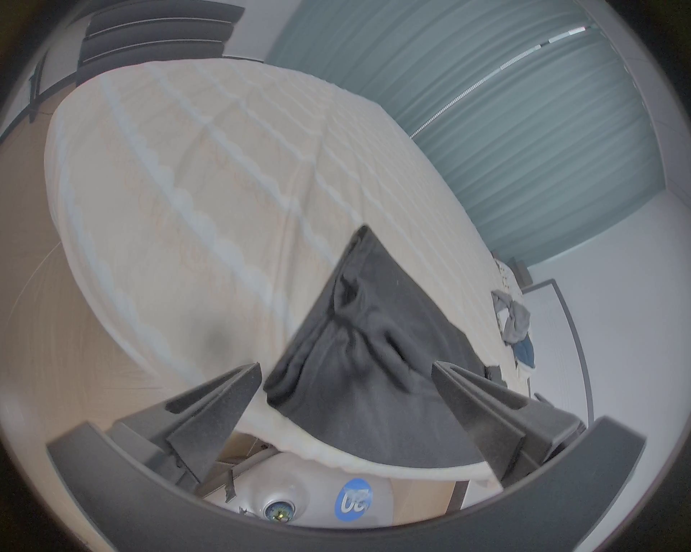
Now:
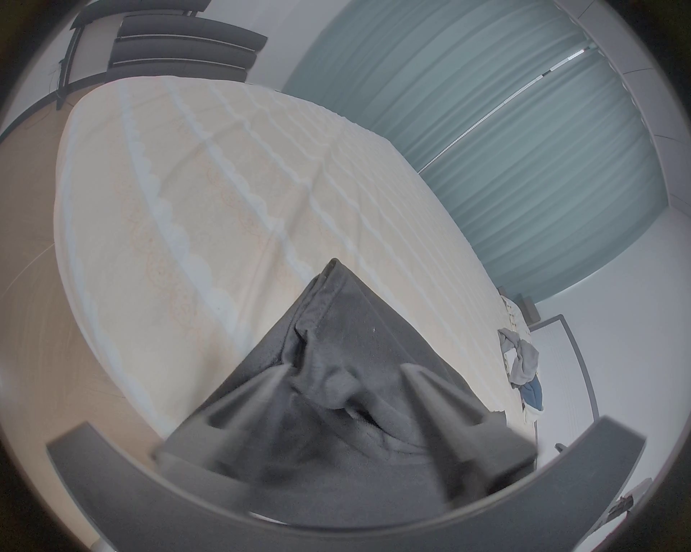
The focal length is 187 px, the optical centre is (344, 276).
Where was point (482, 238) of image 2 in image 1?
[476, 201]
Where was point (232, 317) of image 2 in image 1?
[268, 290]
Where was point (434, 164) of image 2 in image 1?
[427, 128]
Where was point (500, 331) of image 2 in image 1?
[493, 292]
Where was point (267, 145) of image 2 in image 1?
[266, 123]
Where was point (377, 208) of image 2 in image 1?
[376, 178]
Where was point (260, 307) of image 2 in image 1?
[289, 278]
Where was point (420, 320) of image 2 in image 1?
[421, 282]
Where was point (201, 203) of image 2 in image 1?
[218, 188]
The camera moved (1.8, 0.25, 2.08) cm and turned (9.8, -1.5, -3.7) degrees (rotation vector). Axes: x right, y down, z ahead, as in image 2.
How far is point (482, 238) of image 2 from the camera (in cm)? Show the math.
In image 1: (476, 201)
Lens distortion: too large to triangulate
Depth ≈ 132.9 cm
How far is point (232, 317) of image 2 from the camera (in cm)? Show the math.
In image 1: (268, 290)
Lens distortion: too large to triangulate
Depth ≈ 10.5 cm
